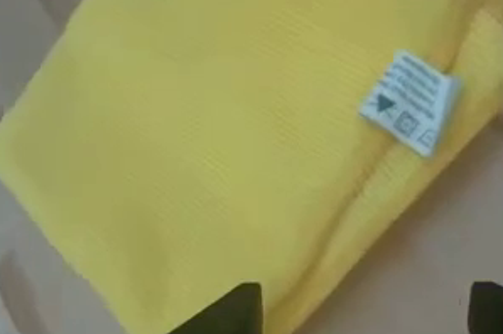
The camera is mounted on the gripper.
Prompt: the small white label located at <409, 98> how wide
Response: approx. 2.1 cm

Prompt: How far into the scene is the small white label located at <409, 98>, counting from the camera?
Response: approx. 14.4 cm

